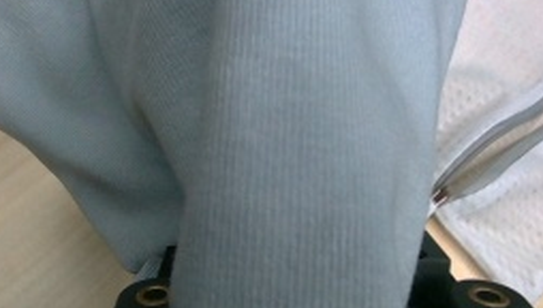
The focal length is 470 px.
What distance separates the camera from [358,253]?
0.200 feet

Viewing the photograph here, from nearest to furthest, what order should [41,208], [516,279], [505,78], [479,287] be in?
1. [479,287]
2. [41,208]
3. [516,279]
4. [505,78]

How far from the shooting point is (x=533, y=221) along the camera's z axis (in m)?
0.255

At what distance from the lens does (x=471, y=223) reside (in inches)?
9.55

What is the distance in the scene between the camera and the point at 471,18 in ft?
1.031

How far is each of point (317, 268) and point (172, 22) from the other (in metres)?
0.054

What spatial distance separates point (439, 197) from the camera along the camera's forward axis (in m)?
0.241

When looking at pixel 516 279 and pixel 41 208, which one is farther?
pixel 516 279

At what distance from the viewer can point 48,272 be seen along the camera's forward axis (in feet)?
0.629

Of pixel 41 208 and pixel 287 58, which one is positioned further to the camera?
pixel 41 208

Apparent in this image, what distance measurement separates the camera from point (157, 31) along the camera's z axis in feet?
0.292

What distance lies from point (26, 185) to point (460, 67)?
25.0cm

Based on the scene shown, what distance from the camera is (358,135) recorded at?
67 mm

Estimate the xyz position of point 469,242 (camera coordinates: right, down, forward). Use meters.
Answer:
(0.102, 0.046, 0.239)

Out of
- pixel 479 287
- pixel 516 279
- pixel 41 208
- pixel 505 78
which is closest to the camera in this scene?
pixel 479 287

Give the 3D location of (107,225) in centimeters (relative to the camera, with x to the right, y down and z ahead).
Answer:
(-4.8, 2.1, 13.3)

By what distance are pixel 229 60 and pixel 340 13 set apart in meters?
0.019

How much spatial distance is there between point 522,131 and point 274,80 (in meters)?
0.259

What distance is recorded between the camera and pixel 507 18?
32.2 cm

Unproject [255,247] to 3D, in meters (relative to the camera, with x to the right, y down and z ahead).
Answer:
(-0.002, 0.012, 0.061)

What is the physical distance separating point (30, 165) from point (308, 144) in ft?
0.609
